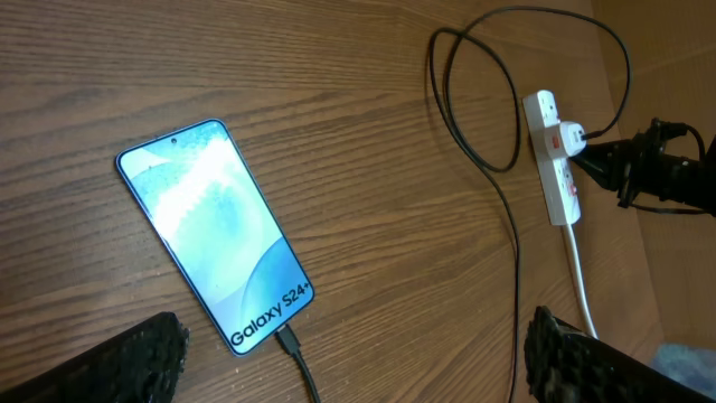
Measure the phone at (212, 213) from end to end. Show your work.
Actual span ~ 15.7 cm
Opposite edges: (164, 136), (280, 324)
Span in the image = sqrt((280 - 164)**2 + (324 - 136)**2) = 221 px
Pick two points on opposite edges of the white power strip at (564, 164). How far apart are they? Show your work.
Actual span ~ 20.4 cm
Opposite edges: (547, 91), (577, 220)
Span in the image = sqrt((577 - 547)**2 + (220 - 91)**2) = 132 px
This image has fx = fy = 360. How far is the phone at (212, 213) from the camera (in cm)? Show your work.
Distance = focal length * actual span / span in the image = 360 * 15.7 / 221 = 25.6 cm
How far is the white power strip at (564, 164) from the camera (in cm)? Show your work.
Distance = focal length * actual span / span in the image = 360 * 20.4 / 132 = 55.6 cm
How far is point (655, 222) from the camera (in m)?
0.79
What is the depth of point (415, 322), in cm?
36.5
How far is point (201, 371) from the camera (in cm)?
24.4
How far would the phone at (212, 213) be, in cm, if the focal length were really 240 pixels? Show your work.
Distance = focal length * actual span / span in the image = 240 * 15.7 / 221 = 17.0 cm
